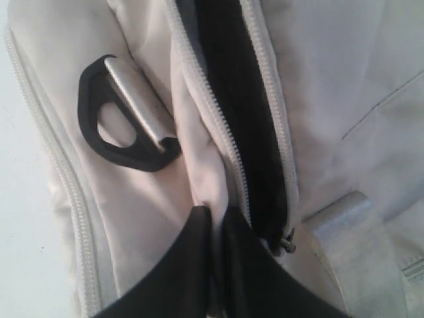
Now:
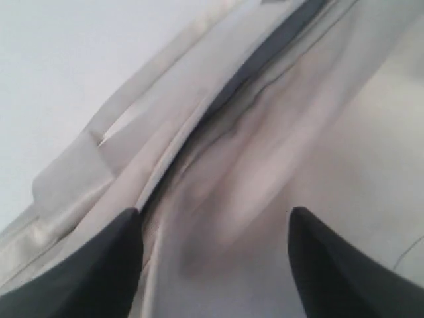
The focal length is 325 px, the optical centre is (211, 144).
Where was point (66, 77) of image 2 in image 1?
out of view
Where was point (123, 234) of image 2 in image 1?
on the gripper
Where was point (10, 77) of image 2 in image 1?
out of view
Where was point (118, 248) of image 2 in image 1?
on the gripper
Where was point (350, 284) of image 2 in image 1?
on the gripper
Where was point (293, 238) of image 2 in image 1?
on the gripper
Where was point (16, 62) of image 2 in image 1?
out of view
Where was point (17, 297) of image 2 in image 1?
on the gripper
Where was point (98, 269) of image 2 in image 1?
on the gripper
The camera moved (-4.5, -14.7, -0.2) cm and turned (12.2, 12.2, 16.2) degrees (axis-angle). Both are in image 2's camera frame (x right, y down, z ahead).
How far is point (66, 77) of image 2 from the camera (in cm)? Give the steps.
Match in image 1: out of view, so can't triangulate
Depth ≈ 34.0 cm
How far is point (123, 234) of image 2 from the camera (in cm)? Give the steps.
Match in image 1: it moves with the camera, so can't triangulate
Depth ≈ 9.7 cm
